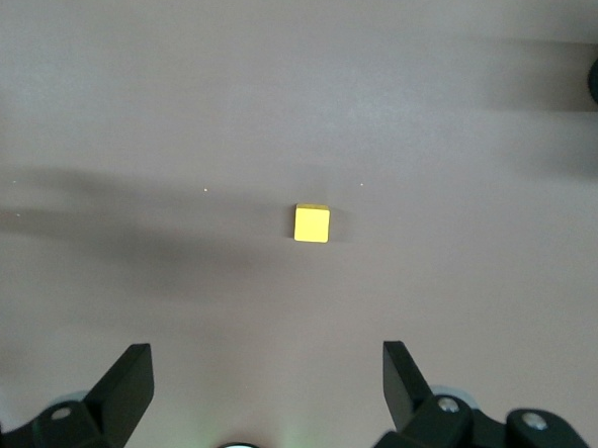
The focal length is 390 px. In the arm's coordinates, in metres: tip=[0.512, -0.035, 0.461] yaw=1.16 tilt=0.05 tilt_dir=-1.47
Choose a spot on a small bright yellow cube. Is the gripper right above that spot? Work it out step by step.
Small bright yellow cube: at (313, 215)
Going straight down, the gripper lands at: (297, 206)
Gap right in the image ≈ 0.023 m
Gap up in the image ≈ -0.013 m
Image right, in the arm's axes = (cos(yaw), sin(yaw)) = (cos(1.16), sin(1.16)) = (0.399, 0.917)
Image up, in the arm's axes = (-sin(yaw), cos(yaw)) = (-0.917, 0.399)
Move = gap right · image right + gap up · image up = 0.023 · (0.399, 0.917) + (-0.013) · (-0.917, 0.399) = (0.021, 0.016) m
Goal = tip + move = (0.512, -0.035) + (0.021, 0.016) = (0.533, -0.019) m
Distance to move = √(0.021² + 0.016²) = 0.026 m
Lined up (within 0.02 m)? 0.026 ≥ 0.02, so no
